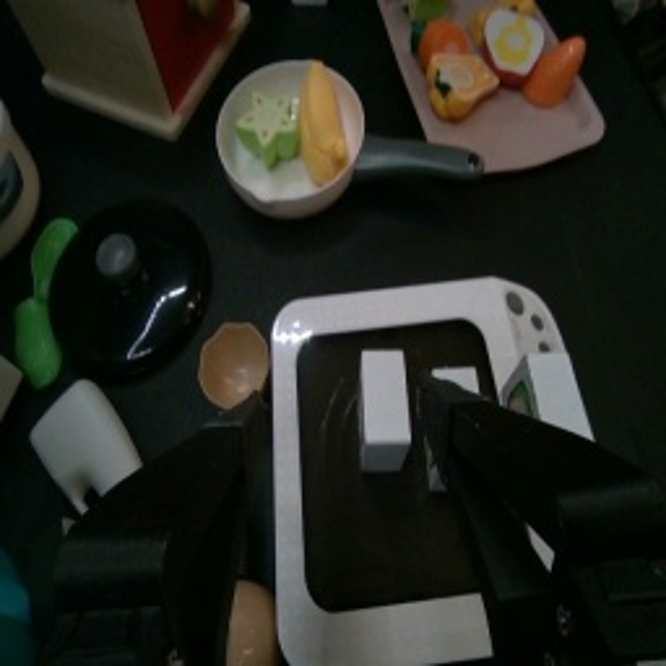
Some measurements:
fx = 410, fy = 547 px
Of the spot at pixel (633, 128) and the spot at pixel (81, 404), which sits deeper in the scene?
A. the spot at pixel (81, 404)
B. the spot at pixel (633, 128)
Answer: B
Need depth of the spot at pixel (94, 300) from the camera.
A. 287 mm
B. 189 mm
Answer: A
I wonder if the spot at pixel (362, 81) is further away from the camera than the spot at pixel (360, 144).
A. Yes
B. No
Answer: A
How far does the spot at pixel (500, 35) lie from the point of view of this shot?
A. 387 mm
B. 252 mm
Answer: A
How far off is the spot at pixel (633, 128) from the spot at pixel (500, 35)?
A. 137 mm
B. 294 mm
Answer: A
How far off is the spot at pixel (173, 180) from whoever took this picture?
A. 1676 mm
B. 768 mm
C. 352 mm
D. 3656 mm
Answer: C
